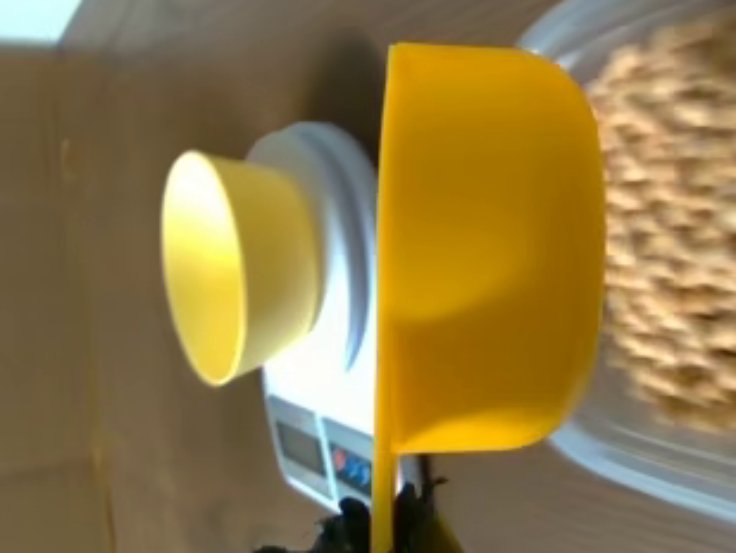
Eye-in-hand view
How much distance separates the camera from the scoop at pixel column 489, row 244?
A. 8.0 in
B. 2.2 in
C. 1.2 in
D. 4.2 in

D. 4.2 in

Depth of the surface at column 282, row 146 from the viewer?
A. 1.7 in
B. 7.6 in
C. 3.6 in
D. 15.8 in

D. 15.8 in

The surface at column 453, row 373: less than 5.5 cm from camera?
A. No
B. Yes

A. No

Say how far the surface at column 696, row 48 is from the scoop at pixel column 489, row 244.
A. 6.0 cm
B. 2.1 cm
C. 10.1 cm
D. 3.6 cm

C. 10.1 cm

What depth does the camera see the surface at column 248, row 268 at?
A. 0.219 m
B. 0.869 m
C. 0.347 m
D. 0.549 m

C. 0.347 m

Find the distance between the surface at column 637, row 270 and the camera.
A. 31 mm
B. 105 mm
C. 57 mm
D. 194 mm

D. 194 mm

